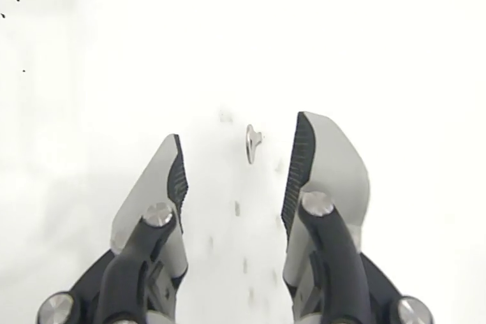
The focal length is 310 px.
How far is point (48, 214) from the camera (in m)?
0.15
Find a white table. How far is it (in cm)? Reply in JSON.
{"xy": [386, 6], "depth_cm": 19.5}
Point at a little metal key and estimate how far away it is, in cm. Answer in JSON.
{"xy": [252, 140], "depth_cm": 17.0}
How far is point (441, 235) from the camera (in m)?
0.18
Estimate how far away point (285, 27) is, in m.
0.18
